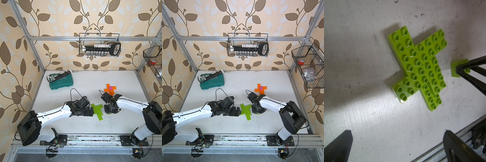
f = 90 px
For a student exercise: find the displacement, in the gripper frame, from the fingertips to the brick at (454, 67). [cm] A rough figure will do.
right by 12, up by 2 and forward by 13

